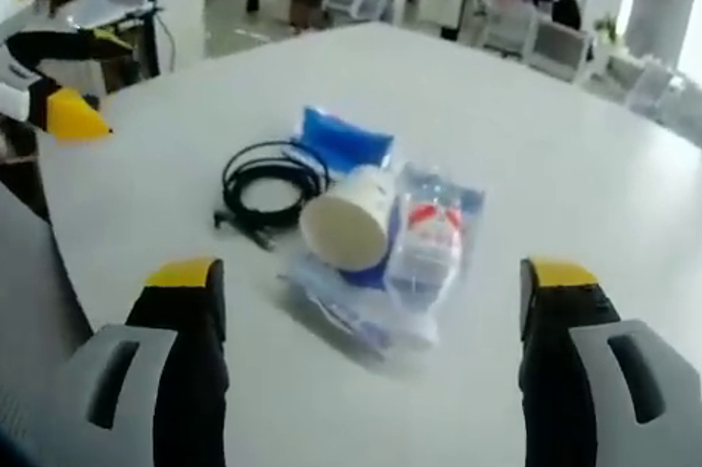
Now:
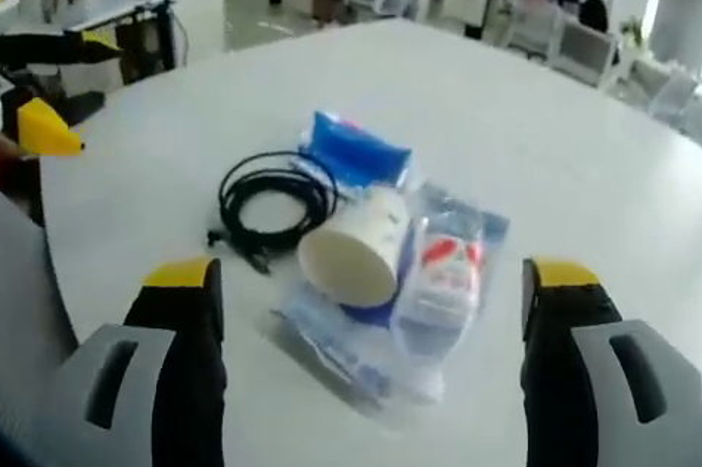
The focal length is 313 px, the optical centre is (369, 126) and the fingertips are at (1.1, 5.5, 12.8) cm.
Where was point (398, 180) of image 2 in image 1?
[383, 162]
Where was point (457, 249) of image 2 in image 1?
[439, 213]
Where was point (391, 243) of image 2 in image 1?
[381, 210]
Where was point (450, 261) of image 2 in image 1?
[433, 222]
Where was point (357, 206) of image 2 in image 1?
[348, 183]
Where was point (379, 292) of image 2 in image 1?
[373, 253]
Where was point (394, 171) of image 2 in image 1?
[379, 155]
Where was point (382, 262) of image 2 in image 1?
[376, 224]
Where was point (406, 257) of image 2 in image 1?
[394, 224]
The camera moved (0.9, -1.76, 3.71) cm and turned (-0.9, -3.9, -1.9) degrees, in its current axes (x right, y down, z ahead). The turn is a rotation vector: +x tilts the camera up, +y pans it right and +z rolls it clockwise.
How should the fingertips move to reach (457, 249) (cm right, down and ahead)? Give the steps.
Match in image 1: (439, 213)
Lens distortion: too large to triangulate
Depth by eye ≈ 19.7 cm
Right of the camera ≈ 6.1 cm
Down from the camera ≈ 8.5 cm
Offset = (right, down, depth) - fingertips = (6.1, 8.5, 19.7) - (1.1, 5.5, 12.8) = (5.0, 3.0, 6.9) cm
Between the fingers? no
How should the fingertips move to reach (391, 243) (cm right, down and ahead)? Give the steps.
Match in image 1: (381, 210)
Lens distortion: too large to triangulate
Depth by eye ≈ 19.3 cm
Right of the camera ≈ 1.4 cm
Down from the camera ≈ 7.6 cm
Offset = (right, down, depth) - fingertips = (1.4, 7.6, 19.3) - (1.1, 5.5, 12.8) = (0.3, 2.1, 6.5) cm
Between the fingers? no
